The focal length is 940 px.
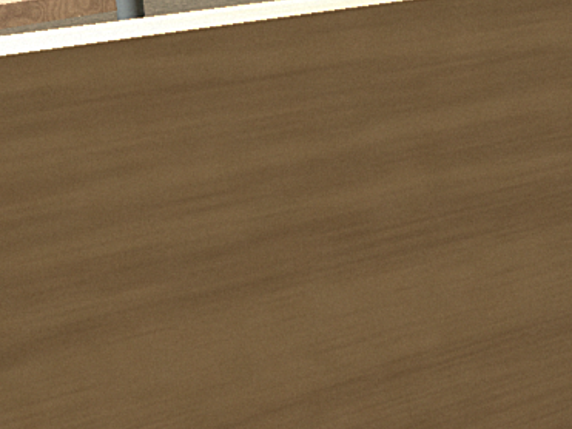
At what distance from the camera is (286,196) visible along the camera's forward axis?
0.931ft

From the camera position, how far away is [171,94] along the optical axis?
0.26m

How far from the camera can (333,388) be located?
0.32m

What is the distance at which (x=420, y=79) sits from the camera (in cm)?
28.7

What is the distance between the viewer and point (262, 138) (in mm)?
273
